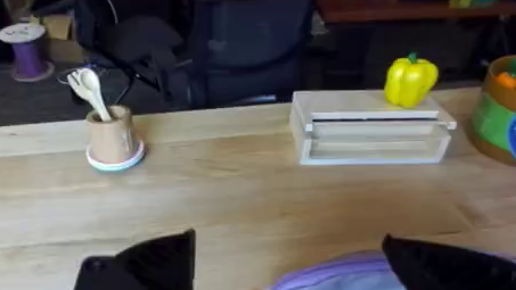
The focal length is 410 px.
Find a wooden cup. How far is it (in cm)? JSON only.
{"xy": [114, 141], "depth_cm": 50.6}
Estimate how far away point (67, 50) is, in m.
2.408
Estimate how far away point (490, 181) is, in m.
0.476
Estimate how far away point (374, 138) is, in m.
0.529
